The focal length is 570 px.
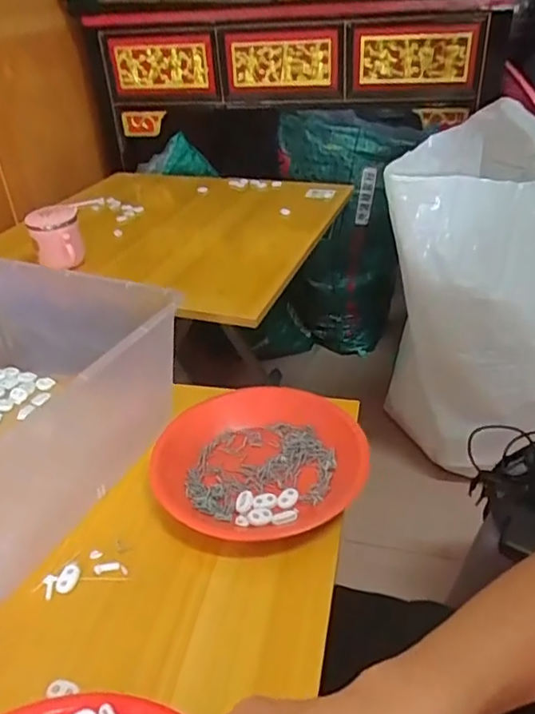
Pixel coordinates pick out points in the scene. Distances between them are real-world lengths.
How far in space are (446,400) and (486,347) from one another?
12.0 cm

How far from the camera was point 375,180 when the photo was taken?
1207 millimetres

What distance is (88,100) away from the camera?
1289 millimetres

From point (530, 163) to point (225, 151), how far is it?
712 millimetres

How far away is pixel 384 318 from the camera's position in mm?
1468

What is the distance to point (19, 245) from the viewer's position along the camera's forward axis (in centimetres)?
87.6

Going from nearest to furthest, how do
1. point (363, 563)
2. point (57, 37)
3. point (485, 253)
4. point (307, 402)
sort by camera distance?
point (307, 402) < point (485, 253) < point (363, 563) < point (57, 37)

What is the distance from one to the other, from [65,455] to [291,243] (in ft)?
2.883

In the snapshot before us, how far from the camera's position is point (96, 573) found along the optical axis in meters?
0.455

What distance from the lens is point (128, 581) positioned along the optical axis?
1.490 feet

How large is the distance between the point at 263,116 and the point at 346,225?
300mm

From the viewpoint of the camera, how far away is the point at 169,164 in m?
1.361

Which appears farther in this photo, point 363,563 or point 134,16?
point 134,16

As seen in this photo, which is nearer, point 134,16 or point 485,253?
point 485,253

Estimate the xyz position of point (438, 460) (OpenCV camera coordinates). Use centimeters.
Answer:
(35.5, 21.4, 118.9)

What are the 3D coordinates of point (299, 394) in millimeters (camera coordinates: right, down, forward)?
(33, 39, 595)

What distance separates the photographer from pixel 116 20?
1218mm

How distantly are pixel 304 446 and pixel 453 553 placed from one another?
61.0cm

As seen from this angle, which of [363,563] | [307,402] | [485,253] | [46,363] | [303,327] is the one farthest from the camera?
[303,327]

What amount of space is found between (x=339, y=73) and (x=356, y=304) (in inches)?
20.89

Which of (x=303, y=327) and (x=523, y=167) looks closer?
(x=523, y=167)

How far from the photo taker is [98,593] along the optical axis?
1.465 ft

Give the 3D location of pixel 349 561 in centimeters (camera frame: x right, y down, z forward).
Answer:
(14.8, 37.0, 103.9)
